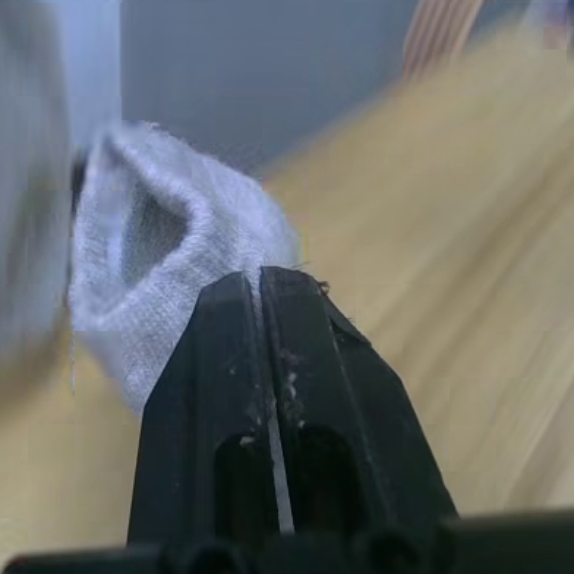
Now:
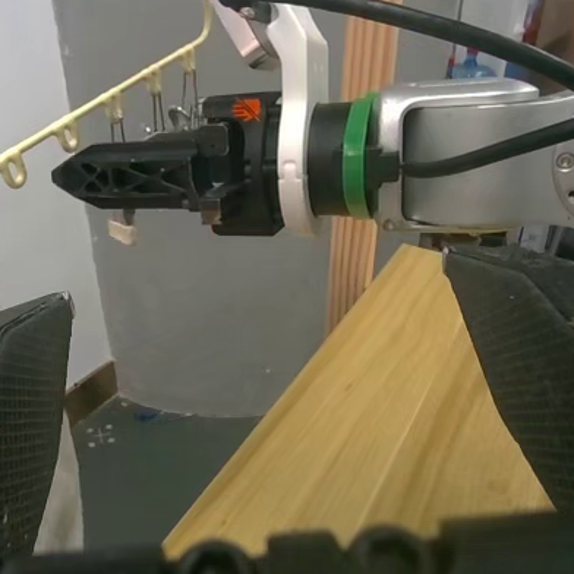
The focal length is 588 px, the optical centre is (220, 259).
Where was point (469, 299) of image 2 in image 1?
on the gripper
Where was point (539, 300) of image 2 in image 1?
on the gripper
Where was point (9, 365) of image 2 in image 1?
on the gripper
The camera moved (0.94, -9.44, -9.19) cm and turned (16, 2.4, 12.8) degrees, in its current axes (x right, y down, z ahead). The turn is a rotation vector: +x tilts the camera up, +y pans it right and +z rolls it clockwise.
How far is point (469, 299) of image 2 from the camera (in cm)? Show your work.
Same point in image 1: it moves with the camera, so can't triangulate
Depth ≈ 10.1 cm
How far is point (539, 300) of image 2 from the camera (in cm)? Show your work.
Same point in image 1: it moves with the camera, so can't triangulate
Depth ≈ 7.6 cm
